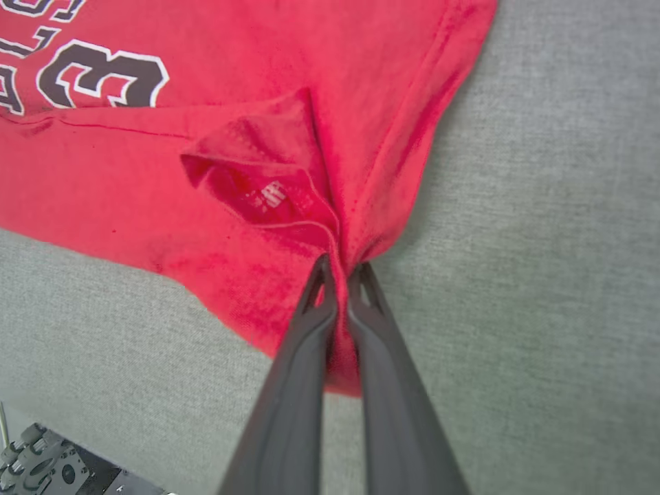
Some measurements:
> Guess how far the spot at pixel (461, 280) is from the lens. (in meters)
Approx. 0.119 meters.
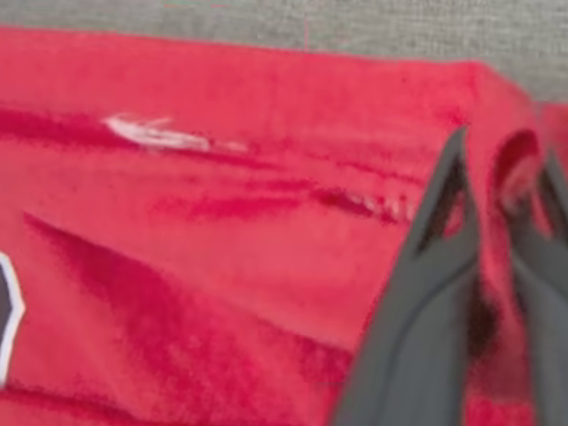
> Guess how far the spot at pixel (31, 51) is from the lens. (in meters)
Approx. 0.186 meters.
